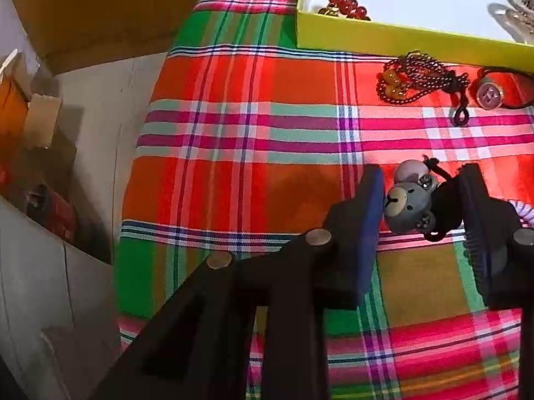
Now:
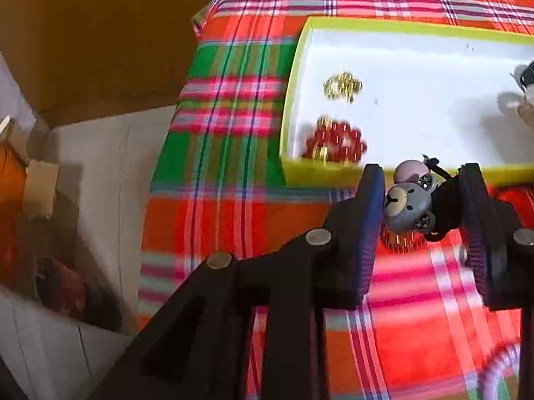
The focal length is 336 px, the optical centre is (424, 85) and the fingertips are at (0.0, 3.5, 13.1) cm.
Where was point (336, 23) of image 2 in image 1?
out of view
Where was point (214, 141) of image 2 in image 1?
[234, 15]
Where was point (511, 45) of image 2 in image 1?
out of view
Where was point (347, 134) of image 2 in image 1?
[355, 7]
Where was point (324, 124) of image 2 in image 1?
out of view
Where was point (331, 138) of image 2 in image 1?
[342, 5]
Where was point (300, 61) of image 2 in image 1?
out of view
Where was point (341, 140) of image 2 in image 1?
[350, 9]
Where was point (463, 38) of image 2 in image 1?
out of view
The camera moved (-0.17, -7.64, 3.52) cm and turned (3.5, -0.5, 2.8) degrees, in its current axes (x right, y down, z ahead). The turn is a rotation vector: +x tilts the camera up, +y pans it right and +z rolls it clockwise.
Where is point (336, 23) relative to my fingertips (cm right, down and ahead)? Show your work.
In image 1: out of view, so can't triangulate
Depth by eye ~ 29.5 cm
Right of the camera ~ -8.0 cm
Down from the camera ~ -5.7 cm
From the fingertips = (right, down, depth) - fingertips = (-8.0, -5.7, 29.5) - (0.0, 3.5, 13.1) = (-8.0, -9.2, 16.4) cm
Between the fingers? no
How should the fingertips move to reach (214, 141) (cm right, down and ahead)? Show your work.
In image 1: (234, 15)
Lens distortion: too large to triangulate
Depth by eye ~ 21.1 cm
Right of the camera ~ -15.5 cm
Down from the camera ~ 4.1 cm
From the fingertips = (right, down, depth) - fingertips = (-15.5, 4.1, 21.1) - (0.0, 3.5, 13.1) = (-15.5, 0.6, 8.0) cm
Between the fingers? no
